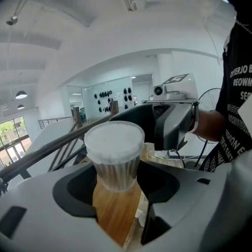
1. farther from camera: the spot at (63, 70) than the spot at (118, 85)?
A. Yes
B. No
B
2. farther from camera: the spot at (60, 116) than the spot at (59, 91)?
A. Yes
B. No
A
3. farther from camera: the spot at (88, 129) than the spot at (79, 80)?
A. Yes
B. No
B
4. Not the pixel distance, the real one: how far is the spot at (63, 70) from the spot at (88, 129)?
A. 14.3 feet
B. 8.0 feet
B
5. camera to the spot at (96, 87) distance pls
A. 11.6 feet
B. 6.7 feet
A
